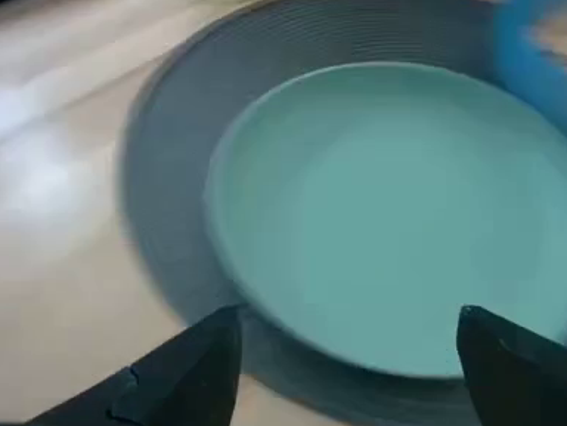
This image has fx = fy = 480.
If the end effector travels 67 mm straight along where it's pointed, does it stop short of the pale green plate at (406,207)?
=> Yep.
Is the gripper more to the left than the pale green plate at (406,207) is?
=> Yep.
